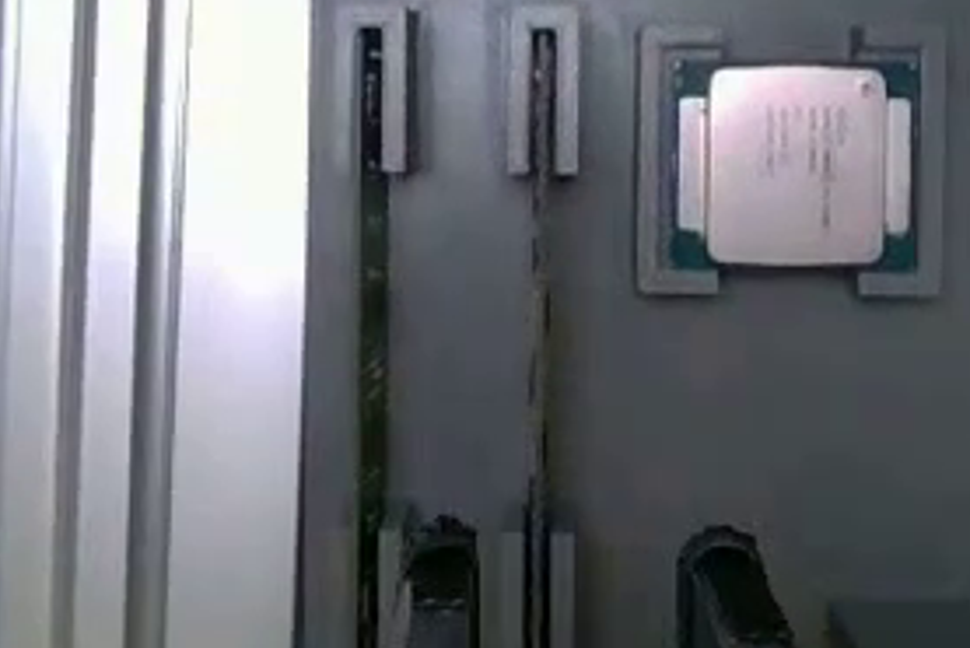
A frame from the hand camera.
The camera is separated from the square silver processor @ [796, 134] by 288 mm.
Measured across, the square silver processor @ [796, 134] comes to 37 mm.
